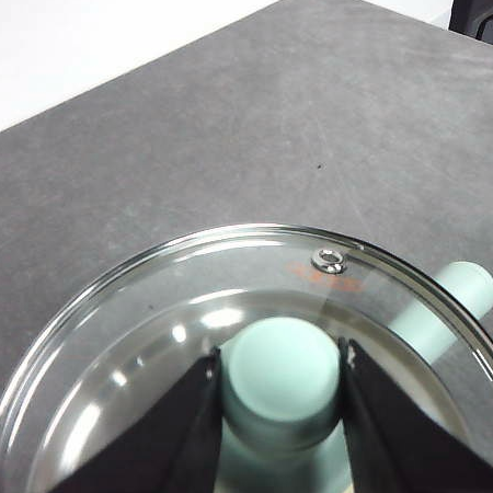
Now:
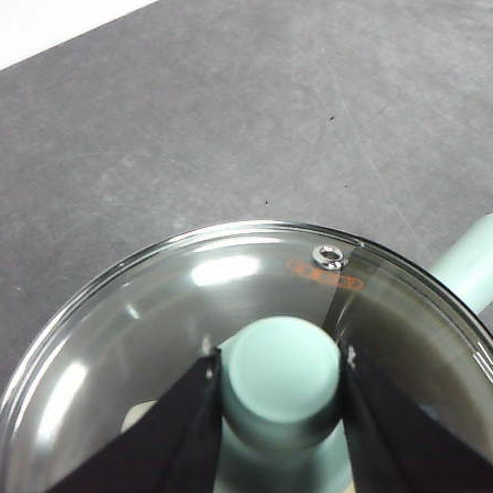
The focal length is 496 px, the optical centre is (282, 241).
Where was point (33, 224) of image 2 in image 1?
[42, 271]
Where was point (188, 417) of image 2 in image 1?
on the gripper
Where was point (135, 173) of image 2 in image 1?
[137, 222]
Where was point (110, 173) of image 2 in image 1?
[113, 222]
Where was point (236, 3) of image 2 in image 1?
[230, 60]
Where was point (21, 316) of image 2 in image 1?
hidden
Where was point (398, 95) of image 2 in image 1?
[380, 144]
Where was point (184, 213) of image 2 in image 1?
hidden
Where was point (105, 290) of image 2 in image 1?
moved
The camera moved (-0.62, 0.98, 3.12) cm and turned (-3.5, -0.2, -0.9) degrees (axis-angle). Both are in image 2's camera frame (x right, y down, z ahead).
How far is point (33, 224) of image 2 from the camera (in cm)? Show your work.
Same point in image 1: (42, 271)
Lens distortion: small
Corrected for the turn = (42, 271) rotated by (3.5, 0.2, 0.9) degrees = (44, 237)
Disparity in y = 237 - 224 = 13 px
Pixels from centre = 237 - 241 = -4 px
Depth = (focal length · move down - pixels from centre · move ahead) / disparity = (496 · 0.98 - (-4) · 3.12) / 13 = (486.08 - (-12.48)) / 13 = 498.56 / 13 = 38.4 cm
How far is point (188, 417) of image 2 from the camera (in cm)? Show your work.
Same point in image 1: it moves with the camera, so can't triangulate
Depth by eye ≈ 8.8 cm
